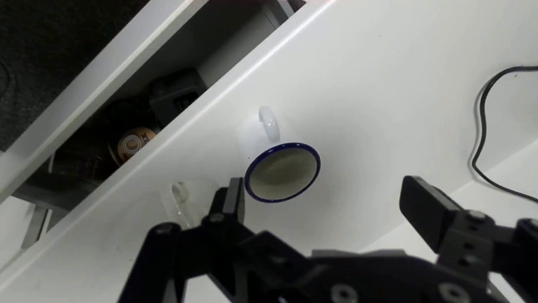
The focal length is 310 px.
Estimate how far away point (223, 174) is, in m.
0.424
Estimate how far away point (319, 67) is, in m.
0.359
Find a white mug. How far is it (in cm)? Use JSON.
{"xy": [283, 160], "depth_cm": 34.9}
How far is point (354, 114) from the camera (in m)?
0.422
